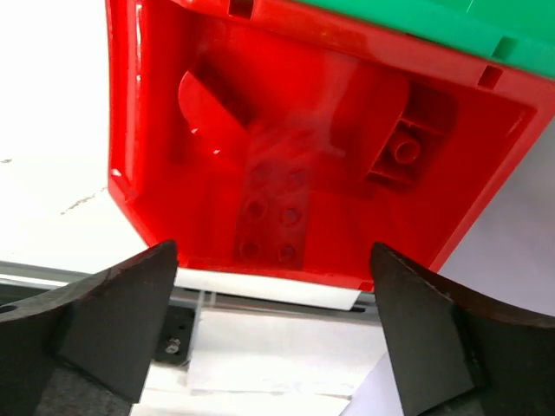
Query: how far is the red bin at 131,105 in front of gripper along the direction its pointing
Result: 2.0 inches
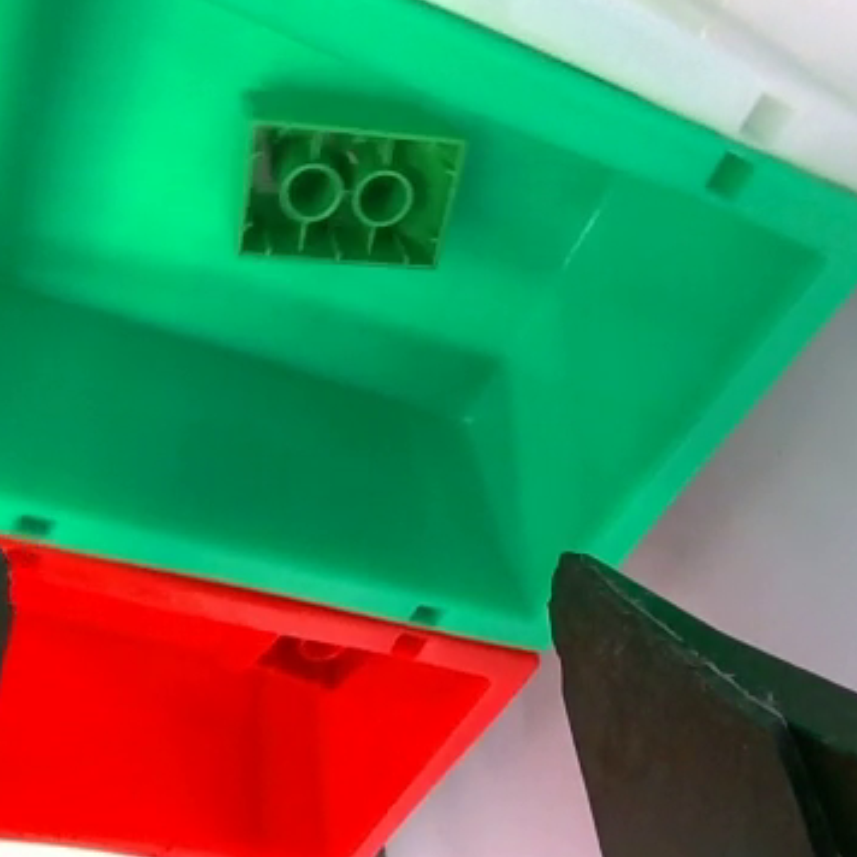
Query: how far is the green bin at 123,410 in front of gripper along the direction its pointing
Result: 2.6 inches
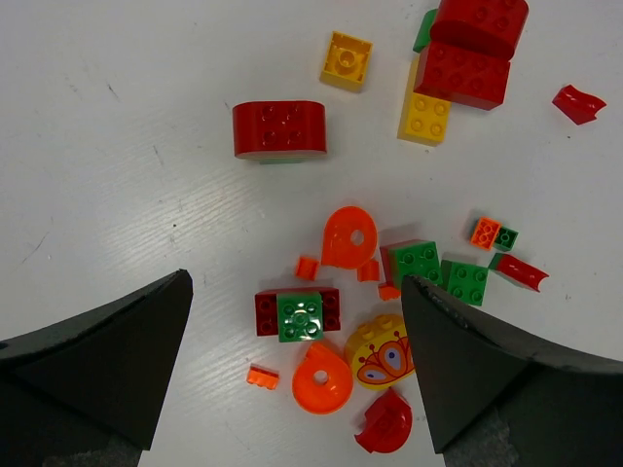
Query: how far is the longer yellow brick at 425,115 in front of gripper along the direction its pointing
Result: 7.0 inches
